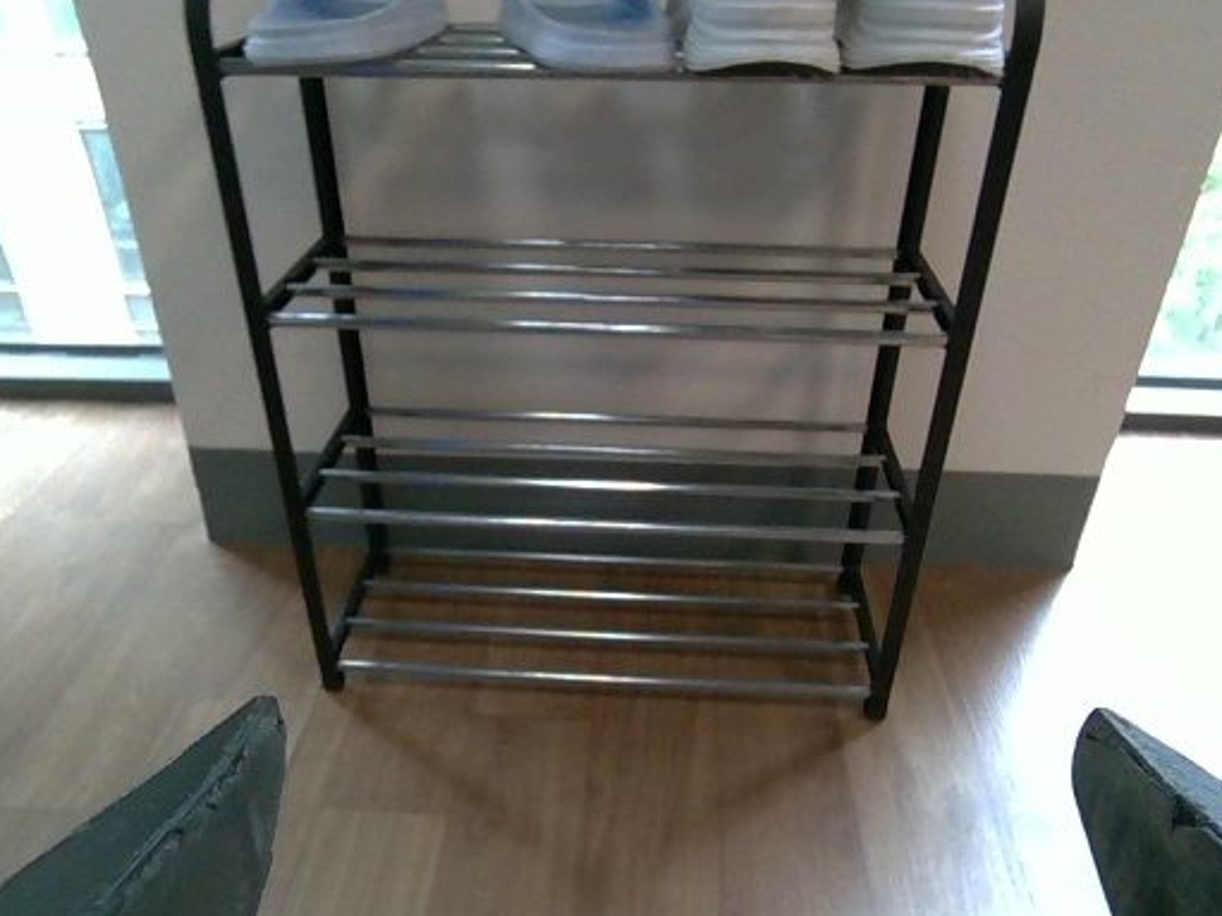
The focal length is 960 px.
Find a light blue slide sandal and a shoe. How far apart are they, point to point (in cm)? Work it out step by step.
Light blue slide sandal: at (558, 22), depth ≈ 54.3 cm
Shoe: at (340, 10), depth ≈ 57.9 cm
Difference in the image plane ≈ 13.8 cm
Depth difference = 57.9 - 54.3 = 3.6 cm
Total distance = √(difference in the image plane² + depth difference²) = √(13.8² + 3.6²) = 14.3 cm
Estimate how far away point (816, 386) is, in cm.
90.2
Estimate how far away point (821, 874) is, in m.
0.680
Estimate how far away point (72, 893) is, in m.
0.069
